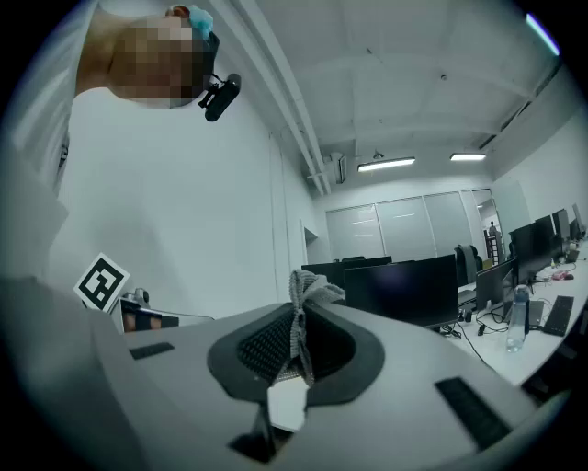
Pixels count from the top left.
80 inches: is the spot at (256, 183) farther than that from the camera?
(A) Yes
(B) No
(B)

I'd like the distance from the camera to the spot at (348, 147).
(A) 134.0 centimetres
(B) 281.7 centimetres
(B)

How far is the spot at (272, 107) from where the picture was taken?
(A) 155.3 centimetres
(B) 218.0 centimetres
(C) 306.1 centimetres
(A)

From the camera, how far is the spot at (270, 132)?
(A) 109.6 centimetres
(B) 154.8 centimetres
(B)

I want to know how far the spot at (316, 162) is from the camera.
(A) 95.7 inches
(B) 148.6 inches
(A)

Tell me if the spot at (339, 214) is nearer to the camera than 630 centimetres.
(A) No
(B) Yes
(B)

